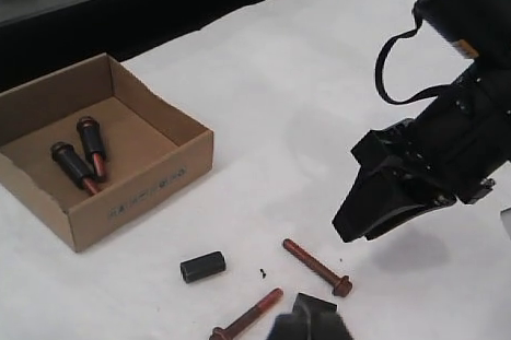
**Question:** Width of the cardboard box please. (in inches)
**Answer:** 6.0 in

**Question:** depth from camera for the cardboard box
(in inches)
**Answer:** 19.8 in

